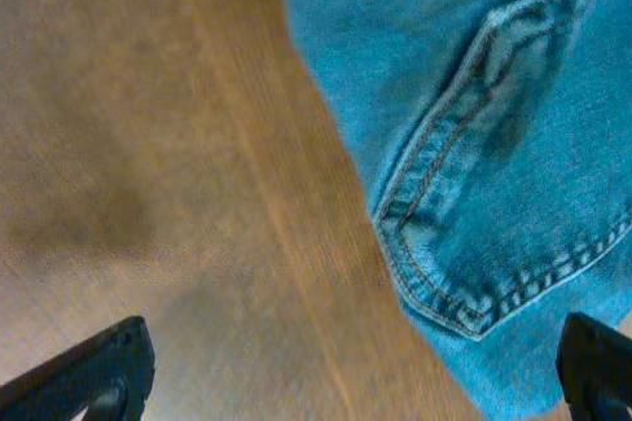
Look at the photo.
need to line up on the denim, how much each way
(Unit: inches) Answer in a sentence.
The end effector points straight at the denim after shifting 2 inches to the right and 2 inches up.

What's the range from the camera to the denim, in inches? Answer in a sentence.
The denim appears at a camera distance of 5 inches.

